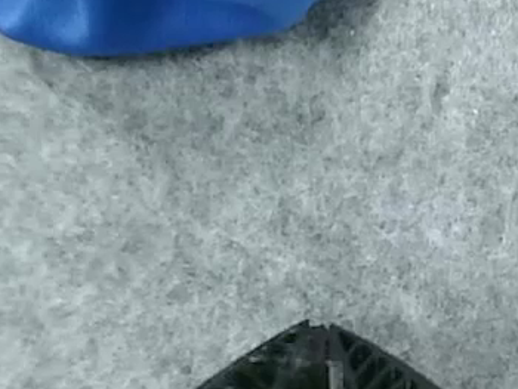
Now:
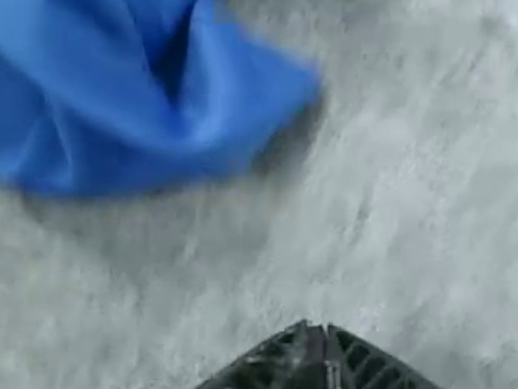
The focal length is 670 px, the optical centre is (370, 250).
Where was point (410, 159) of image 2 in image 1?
[502, 18]
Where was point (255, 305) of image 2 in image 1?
[308, 195]
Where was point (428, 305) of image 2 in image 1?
[512, 202]
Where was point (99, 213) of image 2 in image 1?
[123, 74]
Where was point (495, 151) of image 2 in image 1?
out of view
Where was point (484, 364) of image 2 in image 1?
out of view
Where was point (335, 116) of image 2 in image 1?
out of view
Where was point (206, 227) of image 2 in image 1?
[251, 96]
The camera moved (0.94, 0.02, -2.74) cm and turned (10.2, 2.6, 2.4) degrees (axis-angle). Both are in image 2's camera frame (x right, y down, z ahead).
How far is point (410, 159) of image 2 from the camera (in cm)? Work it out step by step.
In image 1: (502, 18)
Lens distortion: small
Without the rotation = (502, 18) rotated by (-10.2, -2.6, -2.4) degrees = (459, 142)
Parallax in x = 459 - 410 = 49 px
Pixels from centre = 459 - 370 = 89 px
Depth = (focal length * move right - pixels from centre * move ahead) / parallax = (670 * 0.94 - 89 * (-2.74)) / 49 = (629.8 - (-243.86)) / 49 = 873.66 / 49 = 17.8 cm
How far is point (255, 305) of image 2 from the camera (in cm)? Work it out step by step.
In image 1: (308, 195)
Lens distortion: small
Without the rotation = (308, 195) rotated by (-10.2, -2.6, -2.4) degrees = (277, 318)
Parallax in x = 277 - 255 = 22 px
Pixels from centre = 277 - 370 = -93 px
Depth = (focal length * move right - pixels from centre * move ahead) / parallax = (670 * 0.94 - (-93) * (-2.74)) / 22 = (629.8 - 254.82) / 22 = 374.98 / 22 = 17.0 cm
